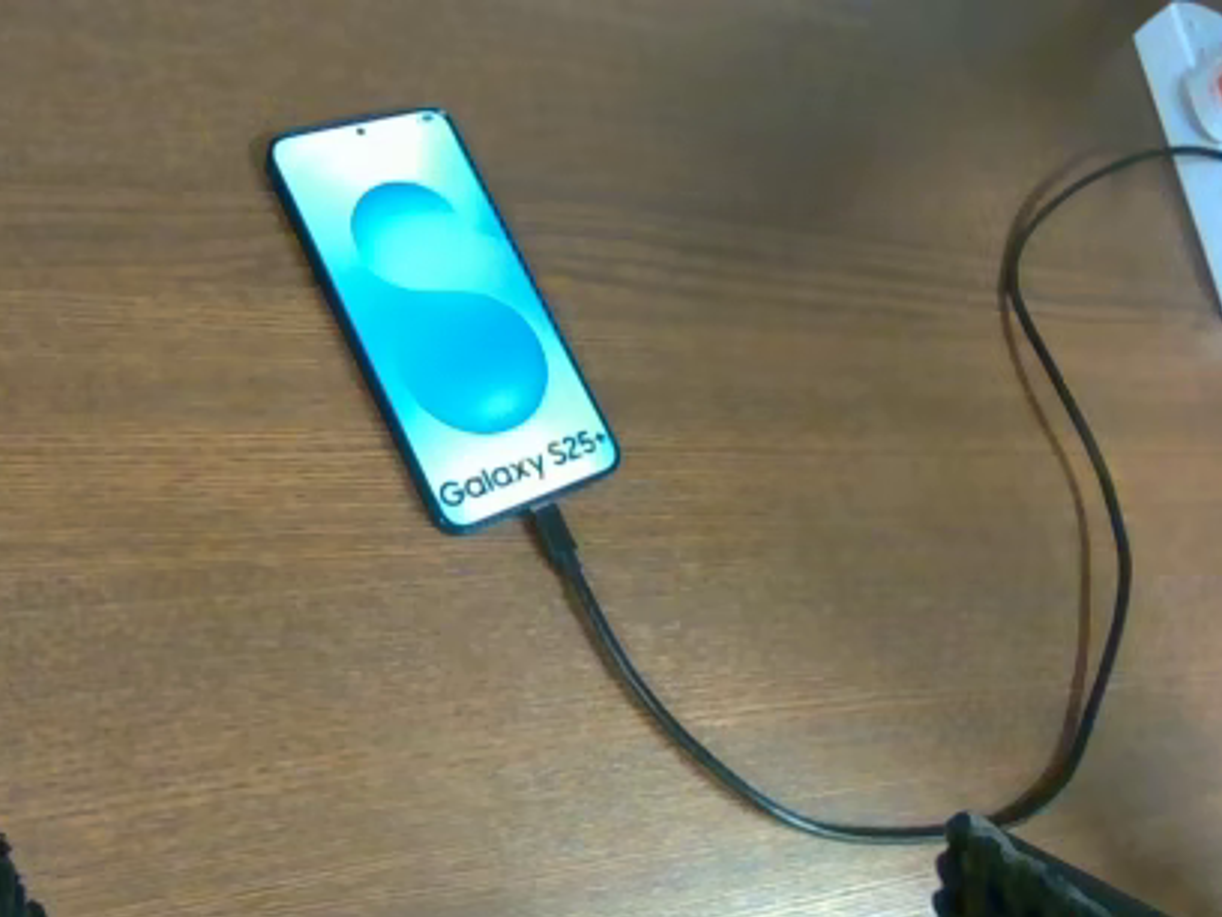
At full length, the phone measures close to 156 millimetres.
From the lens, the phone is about 334 millimetres away.
